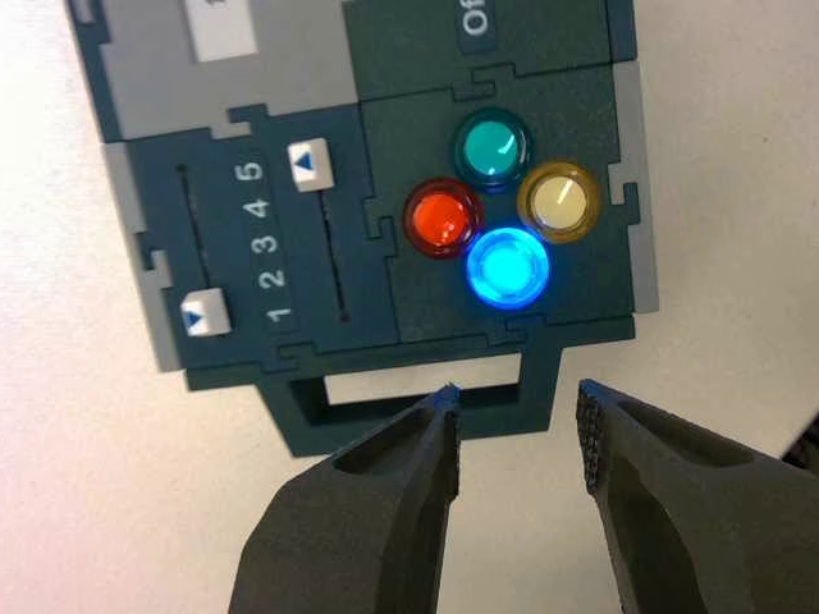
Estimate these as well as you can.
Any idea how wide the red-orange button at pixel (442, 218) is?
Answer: 30 millimetres.
